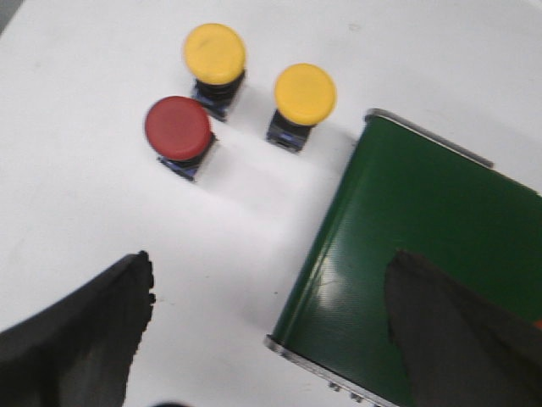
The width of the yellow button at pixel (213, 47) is 3.7 centimeters.
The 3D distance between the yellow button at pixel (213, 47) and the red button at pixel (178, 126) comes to 5.5 centimeters.
